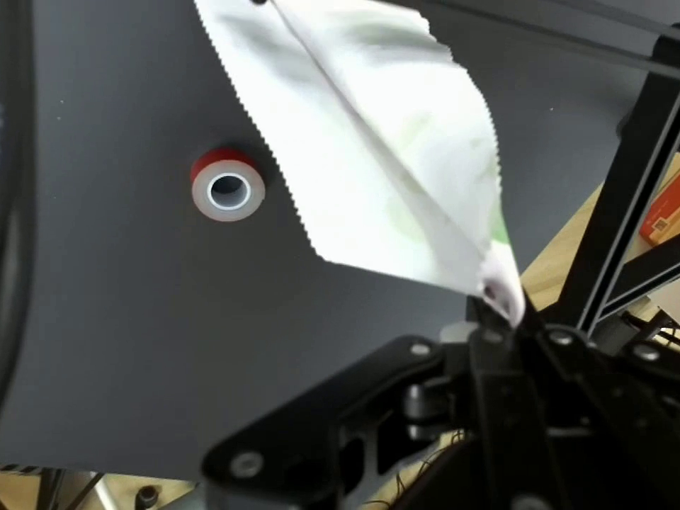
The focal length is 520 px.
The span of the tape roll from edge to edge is two inches.
